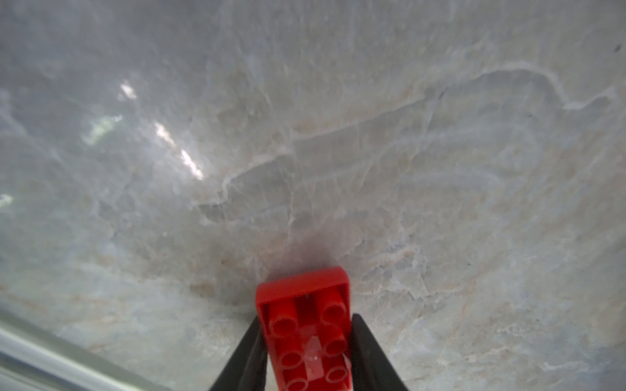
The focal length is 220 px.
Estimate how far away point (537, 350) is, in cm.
17.4
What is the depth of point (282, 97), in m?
0.07
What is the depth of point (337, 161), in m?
0.08
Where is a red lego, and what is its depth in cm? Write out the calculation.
Pixel: (303, 304)
Endpoints: (262, 332), (350, 328)
Apparent size = sqrt((350 - 262)^2 + (332 - 328)^2) = 88 px
Actual size ≈ 3.3 cm
Distance = focal length * actual size / apparent size = 220 * 3.3 / 88 = 8.2 cm
